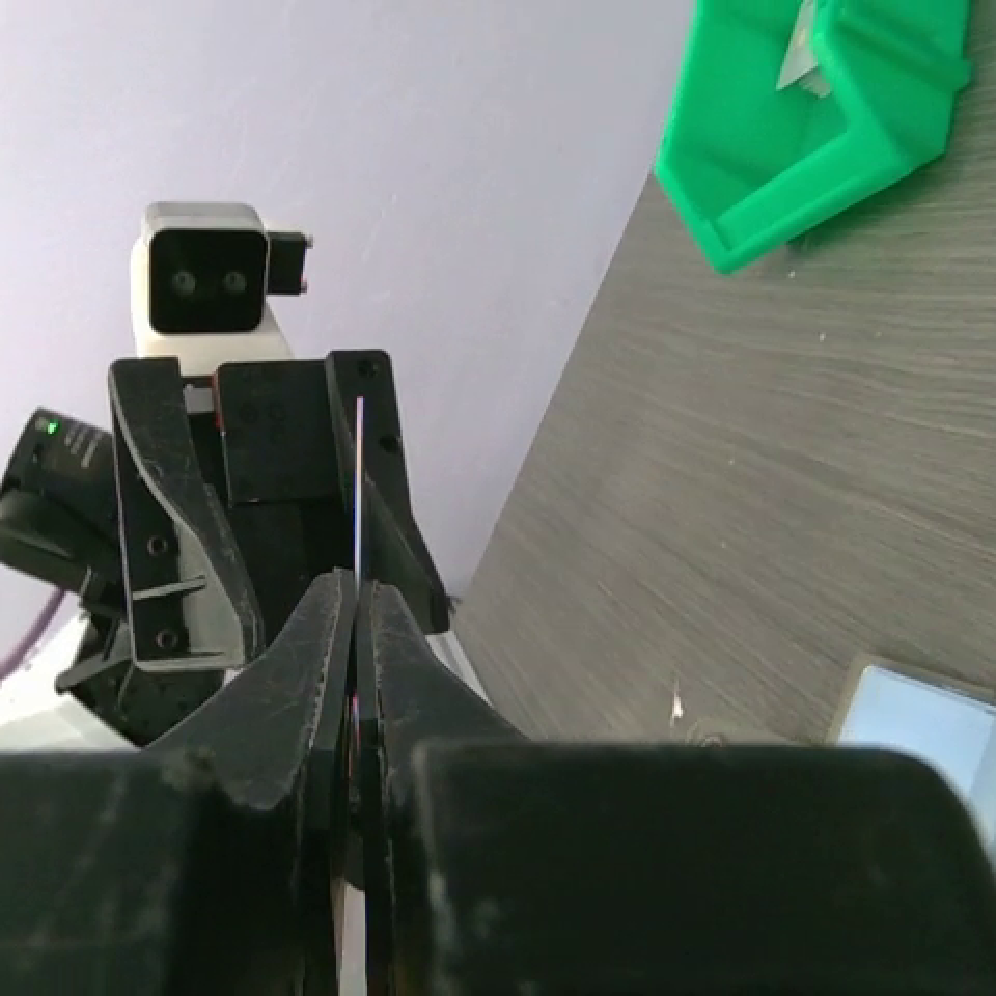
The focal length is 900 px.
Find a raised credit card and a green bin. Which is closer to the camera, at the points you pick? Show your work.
Raised credit card: at (357, 490), depth ≈ 28.2 cm
Green bin: at (814, 115), depth ≈ 48.1 cm
Comparison: 28.2 < 48.1
Answer: raised credit card
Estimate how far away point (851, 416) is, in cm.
38.2
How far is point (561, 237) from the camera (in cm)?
73.8
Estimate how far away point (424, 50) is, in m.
0.687
